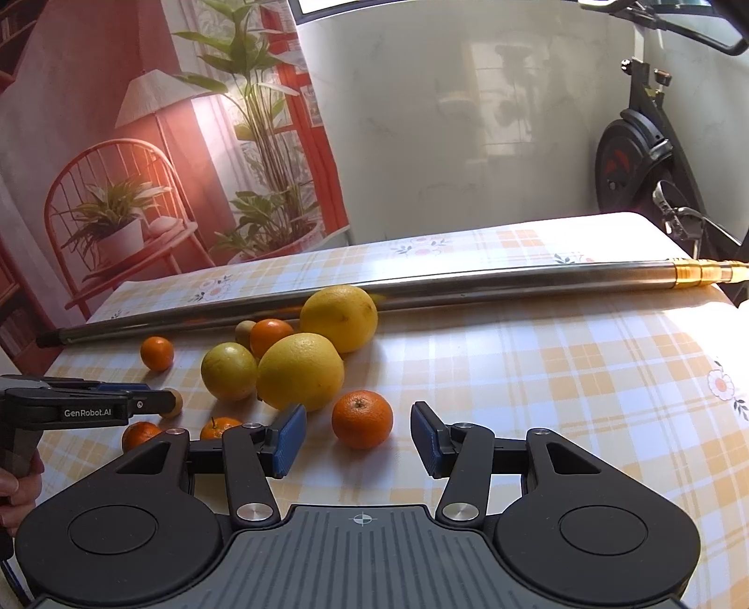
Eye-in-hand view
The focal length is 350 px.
Input: Relative position in the image: is the brown fruit near (x=172, y=404) right or left of the tangerine?
Output: left
Input: From this view, does the tangerine appear narrower than 2cm? Reply YES or NO.
Output: NO
